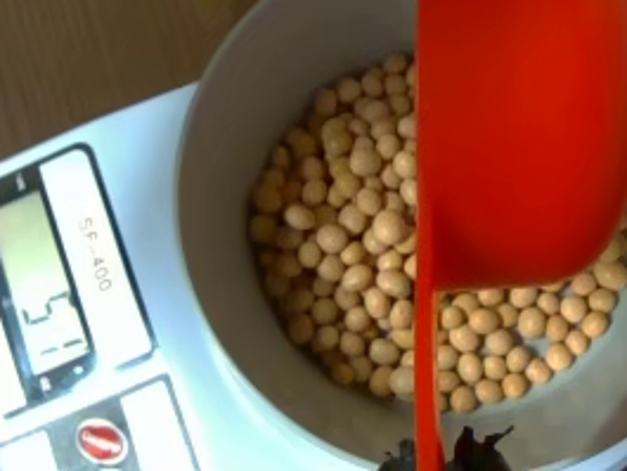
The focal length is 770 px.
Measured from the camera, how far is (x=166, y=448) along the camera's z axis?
0.214 meters

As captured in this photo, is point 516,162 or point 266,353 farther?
point 266,353

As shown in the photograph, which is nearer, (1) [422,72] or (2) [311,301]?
(1) [422,72]

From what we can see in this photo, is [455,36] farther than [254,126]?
No

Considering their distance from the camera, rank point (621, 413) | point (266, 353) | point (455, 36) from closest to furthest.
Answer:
point (455, 36)
point (621, 413)
point (266, 353)

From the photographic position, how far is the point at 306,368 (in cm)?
18.2

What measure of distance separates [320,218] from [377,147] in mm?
22

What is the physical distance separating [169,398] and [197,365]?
12mm

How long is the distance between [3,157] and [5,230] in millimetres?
36

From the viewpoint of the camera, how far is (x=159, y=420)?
0.216 metres

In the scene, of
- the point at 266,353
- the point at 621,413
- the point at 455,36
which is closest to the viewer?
the point at 455,36

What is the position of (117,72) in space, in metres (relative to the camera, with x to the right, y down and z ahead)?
(-0.063, -0.054, 0.266)

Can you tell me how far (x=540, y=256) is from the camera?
10.1 centimetres

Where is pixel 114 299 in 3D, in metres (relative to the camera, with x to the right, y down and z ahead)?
(-0.055, 0.018, 0.226)

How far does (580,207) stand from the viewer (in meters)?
0.097

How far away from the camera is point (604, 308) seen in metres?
0.183

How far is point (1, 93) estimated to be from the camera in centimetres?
27.0

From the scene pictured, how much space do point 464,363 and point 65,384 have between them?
0.114m

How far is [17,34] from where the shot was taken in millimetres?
274

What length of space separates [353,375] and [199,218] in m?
0.054

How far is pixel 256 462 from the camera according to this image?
0.684 ft

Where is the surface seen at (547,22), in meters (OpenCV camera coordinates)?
(0.029, -0.027, 0.093)

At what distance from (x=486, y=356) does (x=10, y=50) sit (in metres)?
0.190
